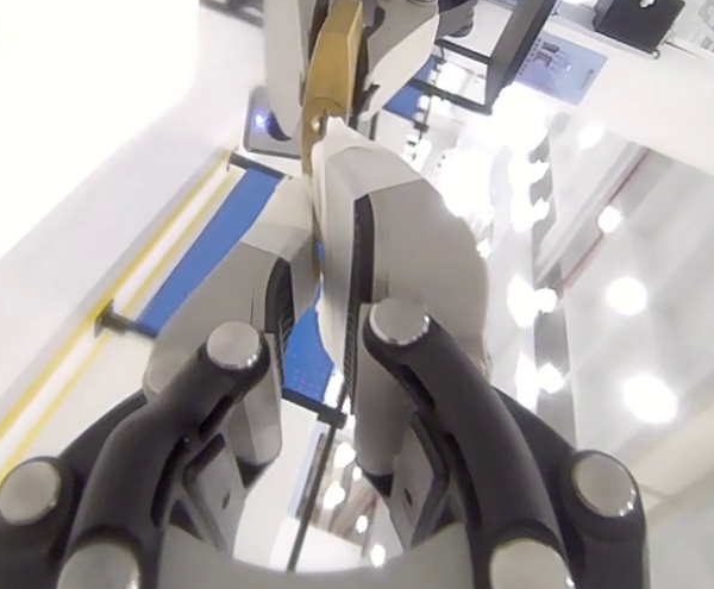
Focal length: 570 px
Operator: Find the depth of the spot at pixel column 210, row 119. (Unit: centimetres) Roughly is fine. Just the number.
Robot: 293
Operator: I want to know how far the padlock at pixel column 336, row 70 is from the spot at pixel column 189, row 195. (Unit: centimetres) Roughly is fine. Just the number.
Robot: 320
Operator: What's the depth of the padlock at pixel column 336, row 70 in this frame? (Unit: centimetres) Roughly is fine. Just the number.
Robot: 14
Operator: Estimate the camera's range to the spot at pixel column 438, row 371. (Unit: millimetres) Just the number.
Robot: 85
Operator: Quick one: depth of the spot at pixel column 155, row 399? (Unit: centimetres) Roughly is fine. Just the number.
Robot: 9
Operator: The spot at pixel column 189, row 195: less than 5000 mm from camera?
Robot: yes
